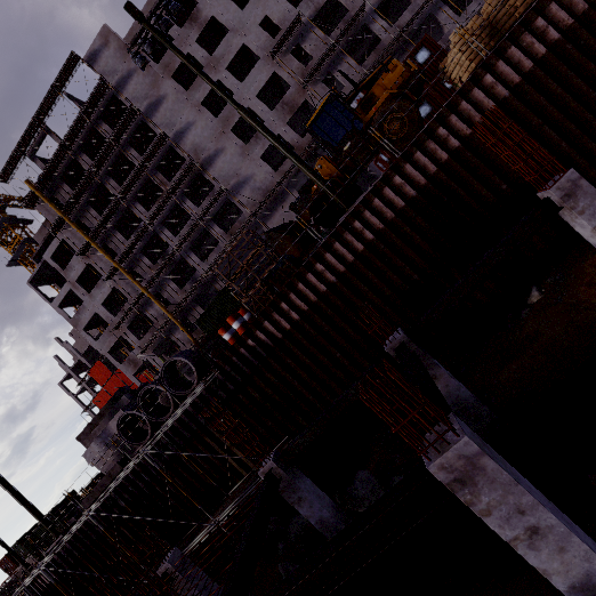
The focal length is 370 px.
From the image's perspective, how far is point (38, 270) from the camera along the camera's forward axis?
42.0m

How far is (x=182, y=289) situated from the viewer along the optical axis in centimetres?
3966

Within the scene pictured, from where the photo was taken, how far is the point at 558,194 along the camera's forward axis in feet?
26.8

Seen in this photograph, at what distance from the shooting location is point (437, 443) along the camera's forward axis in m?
4.43

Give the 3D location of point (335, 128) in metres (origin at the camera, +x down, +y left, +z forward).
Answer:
(-16.08, -3.44, 35.34)

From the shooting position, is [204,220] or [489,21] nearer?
[489,21]

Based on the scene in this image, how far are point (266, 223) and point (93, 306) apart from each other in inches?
887

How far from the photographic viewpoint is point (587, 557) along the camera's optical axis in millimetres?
4123

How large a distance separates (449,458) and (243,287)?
1172 centimetres

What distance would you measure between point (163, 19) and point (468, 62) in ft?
37.4

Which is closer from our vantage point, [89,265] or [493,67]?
[493,67]

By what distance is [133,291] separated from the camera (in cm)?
4048

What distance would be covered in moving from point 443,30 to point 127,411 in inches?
1599

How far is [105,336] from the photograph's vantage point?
4170 centimetres

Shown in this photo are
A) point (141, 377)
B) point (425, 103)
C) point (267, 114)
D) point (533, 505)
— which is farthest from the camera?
point (141, 377)

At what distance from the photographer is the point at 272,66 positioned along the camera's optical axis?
35345mm

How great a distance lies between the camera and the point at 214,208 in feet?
124

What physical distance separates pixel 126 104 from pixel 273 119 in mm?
15644

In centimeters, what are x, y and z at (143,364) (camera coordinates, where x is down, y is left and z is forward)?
(839, 1941, 4481)

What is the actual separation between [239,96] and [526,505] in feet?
130

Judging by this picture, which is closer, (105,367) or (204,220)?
(204,220)

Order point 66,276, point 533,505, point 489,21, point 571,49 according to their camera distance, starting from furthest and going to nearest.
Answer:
point 66,276
point 489,21
point 571,49
point 533,505

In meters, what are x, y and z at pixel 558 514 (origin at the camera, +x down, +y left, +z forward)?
(2.58, -3.09, 4.38)
